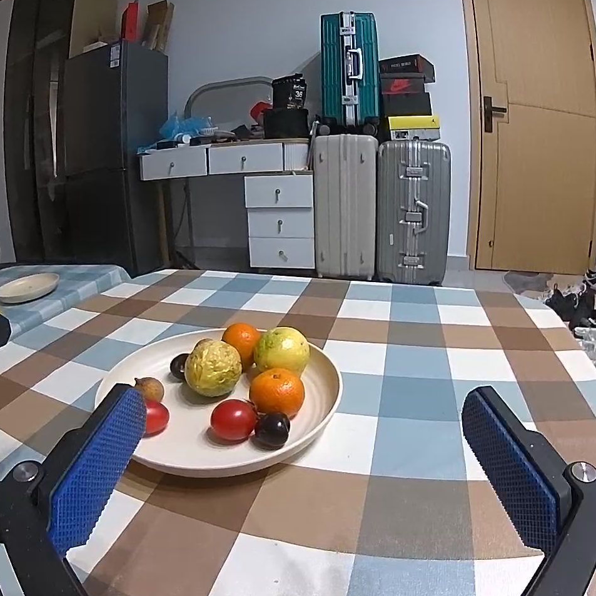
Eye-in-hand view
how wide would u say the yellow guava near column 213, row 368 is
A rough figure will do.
2 inches
